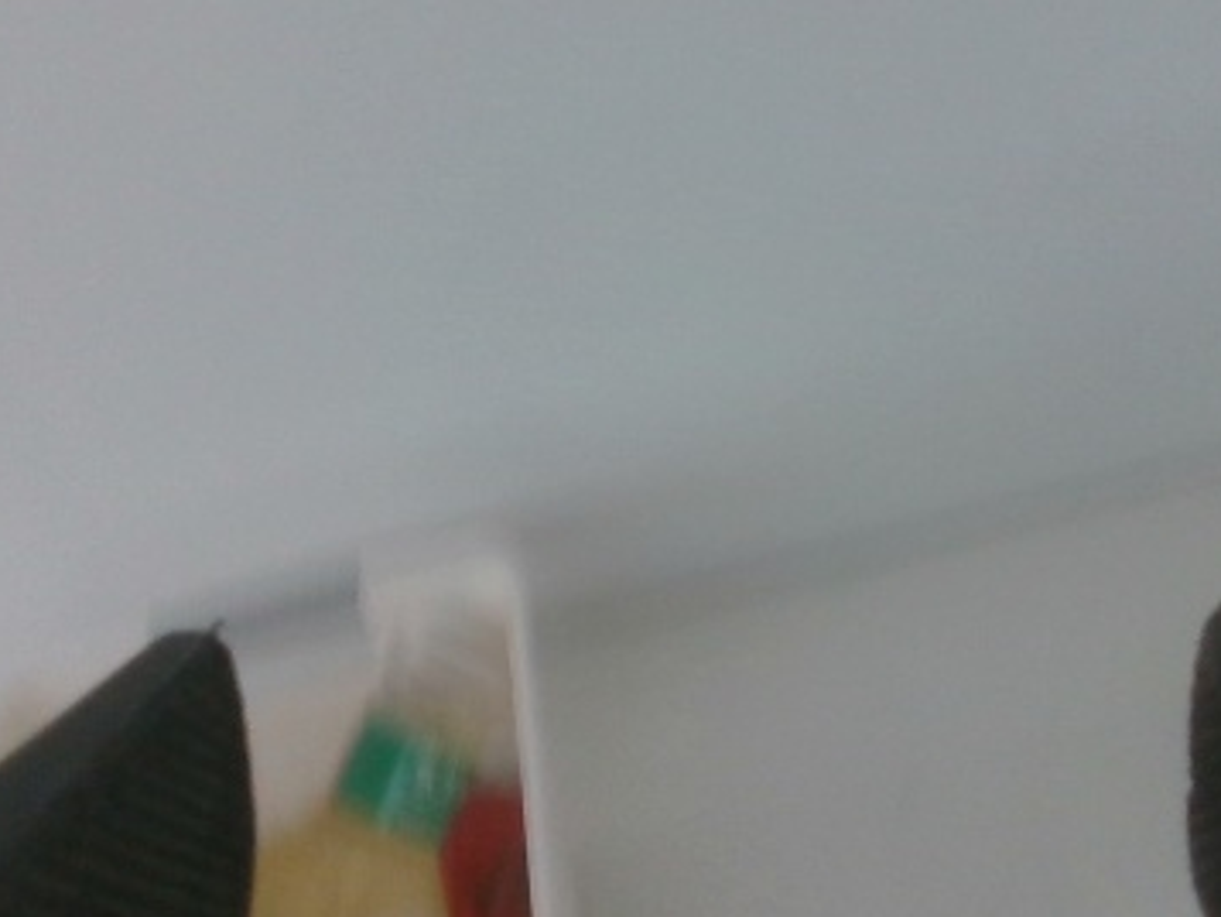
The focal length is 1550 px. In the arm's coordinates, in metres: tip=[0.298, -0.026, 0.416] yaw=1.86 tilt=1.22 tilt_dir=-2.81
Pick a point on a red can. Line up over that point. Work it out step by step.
Red can: at (483, 867)
Spot straight below the gripper: below the image
Error right in the image ≈ -0.110 m
Error up in the image ≈ 0.201 m
Image right, in the arm's axes = (cos(yaw), sin(yaw)) = (cos(1.86), sin(1.86)) = (-0.285, 0.958)
Image up, in the arm's axes = (-sin(yaw), cos(yaw)) = (-0.958, -0.285)
Move = error right * image right + error up * image up = -0.110 * (-0.285, 0.958) + 0.201 * (-0.958, -0.285) = (-0.161, -0.163) m
Target = tip + move = (0.298, -0.026) + (-0.161, -0.163) = (0.137, -0.189) m
Length of the move = sqrt((-0.161)^2 + (-0.163)^2) = 0.229 m
Lined up to begin with (within 0.02 m)? 0.229 >= 0.02, so no
